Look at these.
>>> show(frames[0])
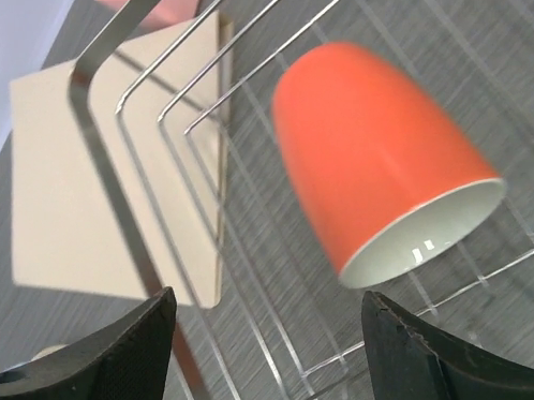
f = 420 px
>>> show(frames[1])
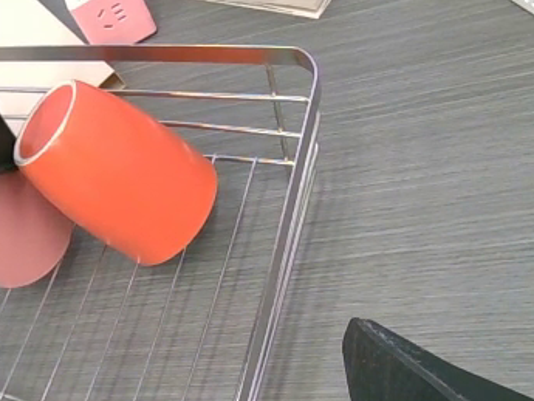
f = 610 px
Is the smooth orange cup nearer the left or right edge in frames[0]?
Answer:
right
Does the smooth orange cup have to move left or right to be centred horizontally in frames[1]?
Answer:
right
